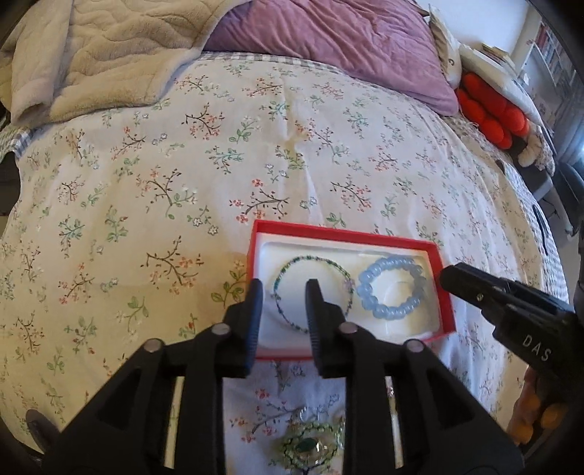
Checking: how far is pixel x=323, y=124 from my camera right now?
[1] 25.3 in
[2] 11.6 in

[2]

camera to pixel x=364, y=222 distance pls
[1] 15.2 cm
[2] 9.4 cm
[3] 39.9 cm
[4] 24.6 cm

[4]

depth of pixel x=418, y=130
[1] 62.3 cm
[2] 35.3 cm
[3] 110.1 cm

[2]

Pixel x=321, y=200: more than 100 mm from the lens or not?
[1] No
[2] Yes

[2]

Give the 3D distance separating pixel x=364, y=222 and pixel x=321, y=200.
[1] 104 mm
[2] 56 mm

[2]

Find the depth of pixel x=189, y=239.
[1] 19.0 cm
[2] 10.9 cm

[1]

